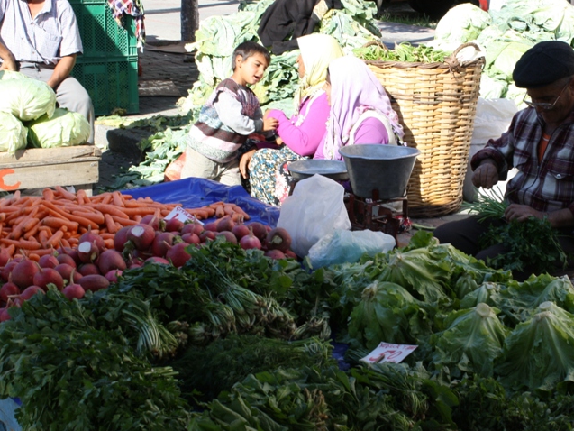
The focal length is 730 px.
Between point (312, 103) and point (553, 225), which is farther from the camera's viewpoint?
point (312, 103)

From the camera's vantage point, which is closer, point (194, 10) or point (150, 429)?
point (150, 429)

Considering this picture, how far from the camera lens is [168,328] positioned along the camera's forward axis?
246 cm

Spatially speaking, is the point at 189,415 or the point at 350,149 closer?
the point at 189,415

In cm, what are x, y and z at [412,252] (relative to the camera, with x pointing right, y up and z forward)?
(48, -14, 279)

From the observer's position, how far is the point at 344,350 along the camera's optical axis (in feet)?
8.54

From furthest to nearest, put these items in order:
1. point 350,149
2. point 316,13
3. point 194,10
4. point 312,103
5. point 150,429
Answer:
point 194,10 > point 316,13 > point 312,103 > point 350,149 > point 150,429

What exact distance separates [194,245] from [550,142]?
75.4 inches

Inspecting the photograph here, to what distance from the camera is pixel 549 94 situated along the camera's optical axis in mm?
3462

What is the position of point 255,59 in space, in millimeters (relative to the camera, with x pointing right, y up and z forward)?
(-238, 1182, 5524)

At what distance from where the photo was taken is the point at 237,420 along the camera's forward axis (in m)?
1.71

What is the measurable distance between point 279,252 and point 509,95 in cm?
486

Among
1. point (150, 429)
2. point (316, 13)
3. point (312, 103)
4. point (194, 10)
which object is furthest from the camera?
point (194, 10)

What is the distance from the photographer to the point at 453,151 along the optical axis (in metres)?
5.71

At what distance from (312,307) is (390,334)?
42 cm

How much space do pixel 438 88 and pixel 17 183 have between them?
3.18 m

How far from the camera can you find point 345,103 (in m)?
4.99

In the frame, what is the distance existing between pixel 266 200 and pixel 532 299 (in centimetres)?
311

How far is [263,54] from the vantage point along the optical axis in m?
5.57

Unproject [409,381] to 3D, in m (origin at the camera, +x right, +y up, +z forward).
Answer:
(0.35, -0.47, 2.06)

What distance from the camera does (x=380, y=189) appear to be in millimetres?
4349

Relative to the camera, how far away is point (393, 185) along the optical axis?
4357 mm

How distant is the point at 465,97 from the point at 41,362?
164 inches
